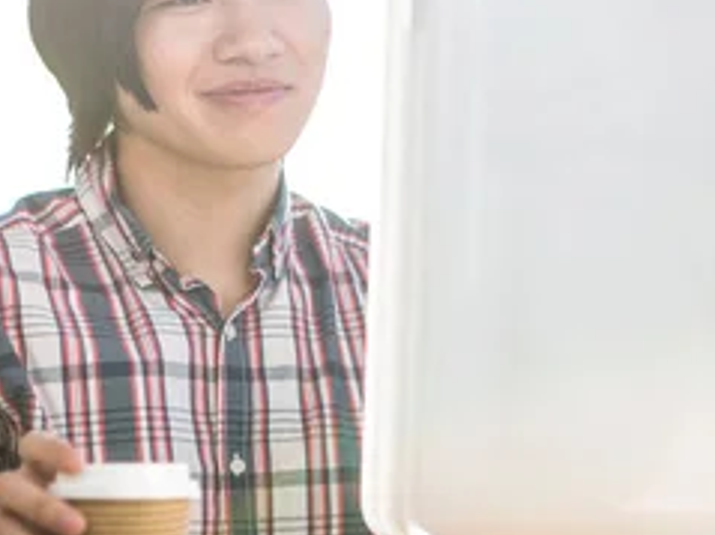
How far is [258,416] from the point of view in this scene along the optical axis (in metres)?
1.95

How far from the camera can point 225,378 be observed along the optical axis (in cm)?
194

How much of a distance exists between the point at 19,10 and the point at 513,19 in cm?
116

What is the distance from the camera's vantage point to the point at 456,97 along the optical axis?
101 centimetres

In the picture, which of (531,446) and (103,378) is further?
(103,378)

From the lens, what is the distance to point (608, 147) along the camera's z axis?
1.03 metres

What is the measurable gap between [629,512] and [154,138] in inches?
42.5

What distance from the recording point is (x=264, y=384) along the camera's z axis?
1.96 metres

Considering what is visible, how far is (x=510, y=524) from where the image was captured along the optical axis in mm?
1016

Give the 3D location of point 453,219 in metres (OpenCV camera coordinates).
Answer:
(0.05, -0.02, 1.01)

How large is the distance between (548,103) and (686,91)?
0.07 m

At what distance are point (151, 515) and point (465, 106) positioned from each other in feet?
1.25

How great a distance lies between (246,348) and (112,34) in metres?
0.31

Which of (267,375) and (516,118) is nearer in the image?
(516,118)

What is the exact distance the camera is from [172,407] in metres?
1.91

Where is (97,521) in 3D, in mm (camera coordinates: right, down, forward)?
(-152, 149, 1275)

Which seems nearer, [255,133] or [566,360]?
[566,360]

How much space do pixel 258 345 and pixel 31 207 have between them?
25cm

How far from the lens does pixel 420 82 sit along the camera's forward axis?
101 cm

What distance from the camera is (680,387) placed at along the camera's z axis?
1026mm

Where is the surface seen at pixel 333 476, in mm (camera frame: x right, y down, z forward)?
(-21, 190, 1950)
